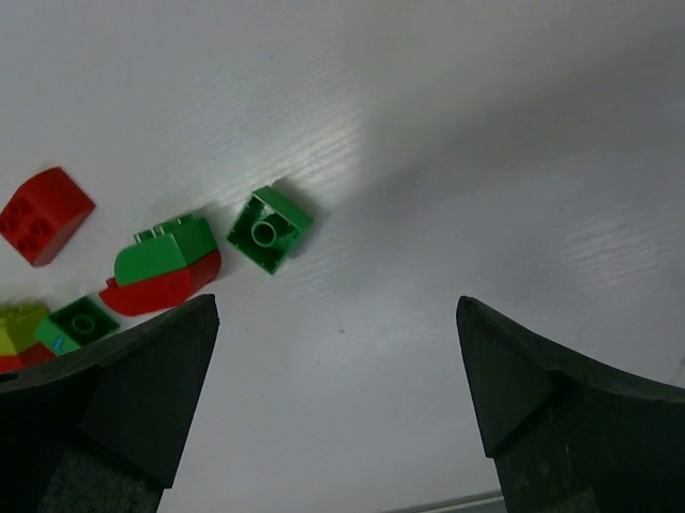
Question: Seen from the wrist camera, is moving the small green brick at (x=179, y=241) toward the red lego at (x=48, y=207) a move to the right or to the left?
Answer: left

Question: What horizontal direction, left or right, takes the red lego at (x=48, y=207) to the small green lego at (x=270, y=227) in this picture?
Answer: right

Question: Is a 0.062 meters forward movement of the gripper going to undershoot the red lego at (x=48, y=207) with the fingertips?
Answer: Yes

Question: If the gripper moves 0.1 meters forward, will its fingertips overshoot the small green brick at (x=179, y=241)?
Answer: Yes

